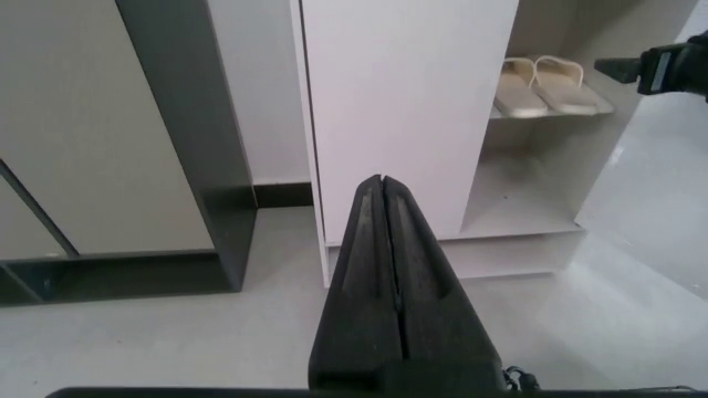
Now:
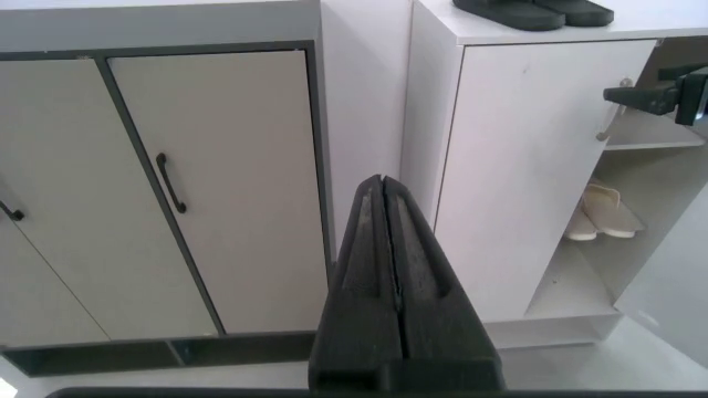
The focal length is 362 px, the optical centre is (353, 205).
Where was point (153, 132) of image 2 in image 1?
out of view
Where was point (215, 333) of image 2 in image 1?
[62, 254]
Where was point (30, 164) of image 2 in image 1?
out of view
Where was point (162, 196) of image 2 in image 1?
out of view
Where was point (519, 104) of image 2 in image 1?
out of view
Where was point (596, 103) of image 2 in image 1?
out of view
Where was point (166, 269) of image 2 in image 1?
out of view
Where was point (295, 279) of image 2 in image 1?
[138, 163]
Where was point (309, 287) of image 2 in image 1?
[162, 179]
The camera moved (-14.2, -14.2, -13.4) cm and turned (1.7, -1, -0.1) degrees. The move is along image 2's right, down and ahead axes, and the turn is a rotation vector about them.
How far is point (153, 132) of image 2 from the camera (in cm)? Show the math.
Match in image 1: out of view, so can't triangulate
Depth by eye ≈ 36.1 cm
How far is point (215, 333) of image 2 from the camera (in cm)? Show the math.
Match in image 1: (62, 254)
Lens distortion: small
With the camera's turn undone = (62, 254) rotated by (-1.7, 1, 0.1) degrees = (71, 264)
Shift in x = 71 - 215 = -144 px
Pixels from centre = 71 - 353 = -282 px
Depth = (focal length * move right - pixels from centre * move ahead) / shift = (362 * (-14.2) - (-282) * (-13.4)) / (-144) = (-5140.4 - 3778.8) / (-144) = -8919.2 / (-144) = 61.9 cm
